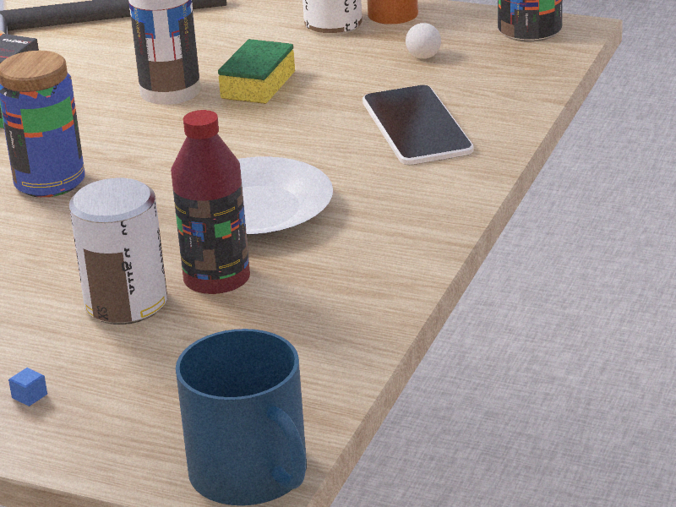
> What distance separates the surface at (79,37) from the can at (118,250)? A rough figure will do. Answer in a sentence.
It comes to 2 feet.
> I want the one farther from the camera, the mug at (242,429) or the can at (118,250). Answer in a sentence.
I think the can.
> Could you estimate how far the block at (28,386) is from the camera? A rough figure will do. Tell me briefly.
Depth: 5 feet.
